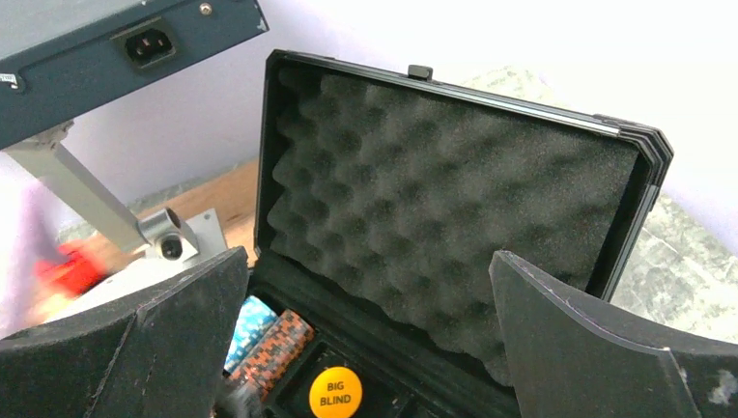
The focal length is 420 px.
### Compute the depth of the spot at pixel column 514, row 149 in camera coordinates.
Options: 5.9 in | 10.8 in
10.8 in

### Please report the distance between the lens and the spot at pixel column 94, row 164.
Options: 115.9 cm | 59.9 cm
59.9 cm

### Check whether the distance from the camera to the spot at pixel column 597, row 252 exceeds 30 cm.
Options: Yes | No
No

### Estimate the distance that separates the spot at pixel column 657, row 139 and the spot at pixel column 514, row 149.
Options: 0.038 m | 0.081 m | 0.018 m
0.081 m

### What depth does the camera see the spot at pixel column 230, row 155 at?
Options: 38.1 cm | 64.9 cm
64.9 cm

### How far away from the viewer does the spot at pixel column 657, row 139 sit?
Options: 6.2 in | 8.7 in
8.7 in

